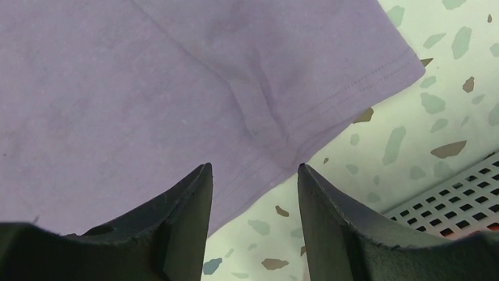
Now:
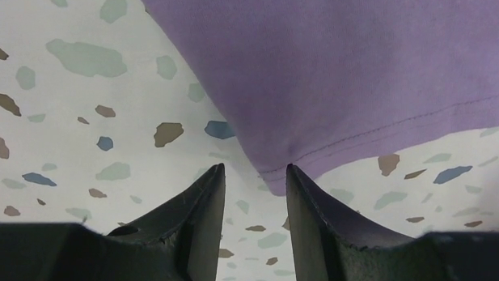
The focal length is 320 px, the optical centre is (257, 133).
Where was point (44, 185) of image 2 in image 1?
out of view
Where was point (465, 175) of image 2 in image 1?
[223, 265]
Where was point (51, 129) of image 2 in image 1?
out of view
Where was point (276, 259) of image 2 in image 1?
out of view
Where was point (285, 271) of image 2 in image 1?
out of view
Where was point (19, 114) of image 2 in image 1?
out of view
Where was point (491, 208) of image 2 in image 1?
out of view
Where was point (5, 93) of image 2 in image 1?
out of view
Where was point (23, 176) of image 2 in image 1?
out of view
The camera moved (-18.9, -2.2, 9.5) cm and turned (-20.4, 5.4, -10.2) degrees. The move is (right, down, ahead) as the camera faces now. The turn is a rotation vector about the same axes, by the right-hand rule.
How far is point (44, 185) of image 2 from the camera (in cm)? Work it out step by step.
Same point in image 1: out of view, so can't triangulate
Depth by eye ≈ 17.0 cm
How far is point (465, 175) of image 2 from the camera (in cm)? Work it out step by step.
Same point in image 1: (223, 265)
Lens distortion: small
Without the rotation = (223, 265) rotated by (20.4, -5.4, 10.2) degrees = (184, 136)
Parallax in x = 184 - 465 = -281 px
Pixels from centre = 184 - 257 = -73 px
Depth = (focal length × move right - pixels from centre × move ahead) / parallax = (320 × (-18.9) - (-73) × 9.5) / (-281) = (-6048 - (-693.5)) / (-281) = -5354.5 / (-281) = 19.1 cm
